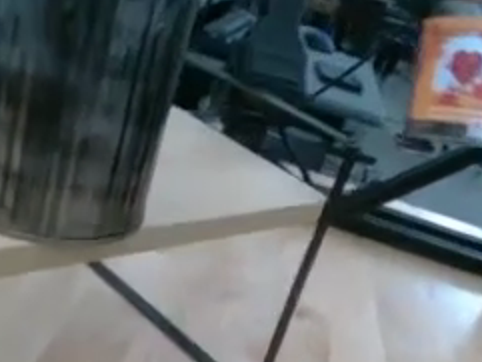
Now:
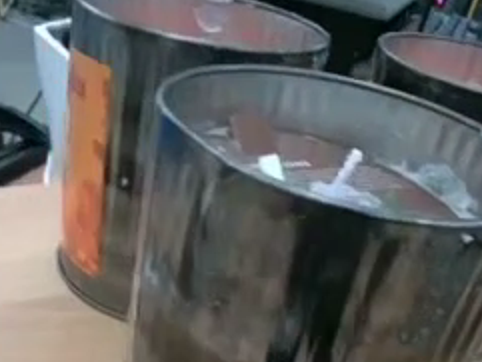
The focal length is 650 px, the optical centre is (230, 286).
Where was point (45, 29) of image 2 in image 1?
out of view
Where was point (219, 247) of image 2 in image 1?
out of view
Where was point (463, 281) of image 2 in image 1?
[134, 11]
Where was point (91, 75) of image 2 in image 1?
out of view
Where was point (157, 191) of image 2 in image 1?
out of view
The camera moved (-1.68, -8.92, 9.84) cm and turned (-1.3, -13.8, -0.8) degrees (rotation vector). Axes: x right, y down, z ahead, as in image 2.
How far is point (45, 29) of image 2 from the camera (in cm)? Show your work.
Match in image 1: out of view, so can't triangulate
Depth ~ 50.1 cm
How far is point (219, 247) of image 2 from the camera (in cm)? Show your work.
Match in image 1: out of view, so can't triangulate
Depth ~ 10.4 cm
